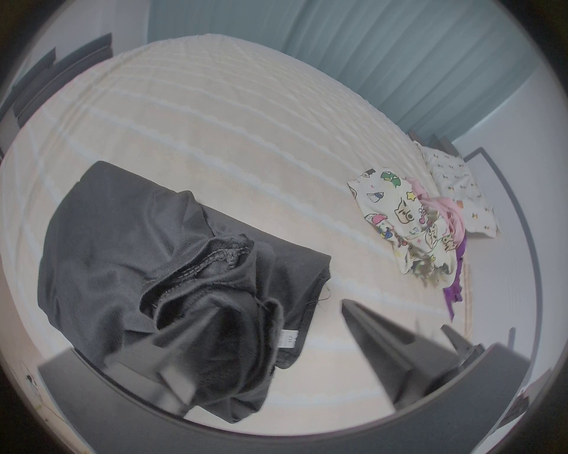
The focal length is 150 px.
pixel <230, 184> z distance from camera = 17.7 centimetres
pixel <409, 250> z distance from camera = 24.3 centimetres
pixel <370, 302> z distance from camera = 19.2 centimetres
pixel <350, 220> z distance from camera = 23.1 centimetres
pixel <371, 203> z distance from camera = 25.1 centimetres
